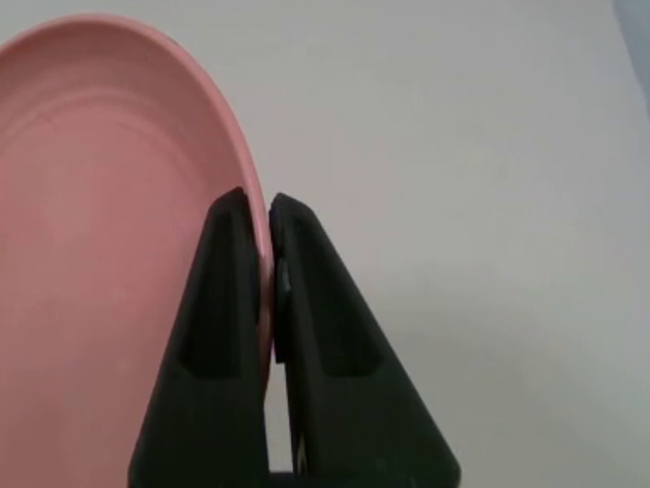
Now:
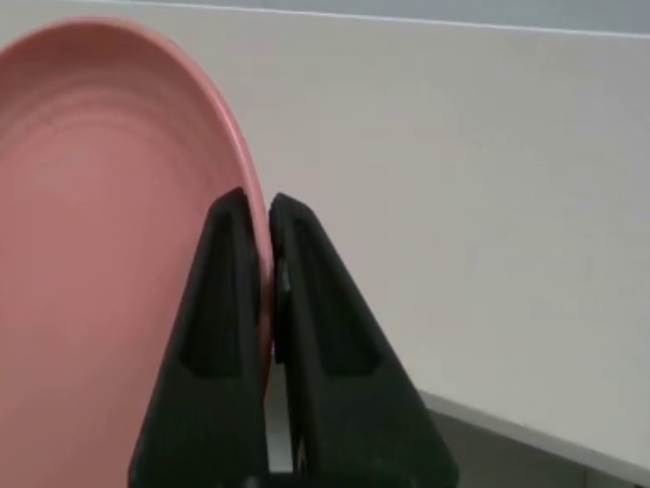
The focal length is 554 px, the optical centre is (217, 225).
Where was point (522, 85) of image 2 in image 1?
[332, 45]
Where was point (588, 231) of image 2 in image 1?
[401, 242]
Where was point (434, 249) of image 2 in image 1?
hidden
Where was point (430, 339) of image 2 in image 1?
hidden
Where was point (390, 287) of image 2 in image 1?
hidden
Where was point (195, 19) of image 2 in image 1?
out of view
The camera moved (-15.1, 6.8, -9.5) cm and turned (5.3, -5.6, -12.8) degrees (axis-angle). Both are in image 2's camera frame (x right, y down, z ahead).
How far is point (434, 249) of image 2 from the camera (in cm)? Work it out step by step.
In image 1: hidden, so can't triangulate
Estimated depth ≈ 43.9 cm
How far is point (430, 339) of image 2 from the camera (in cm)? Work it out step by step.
In image 1: hidden, so can't triangulate
Estimated depth ≈ 37.9 cm
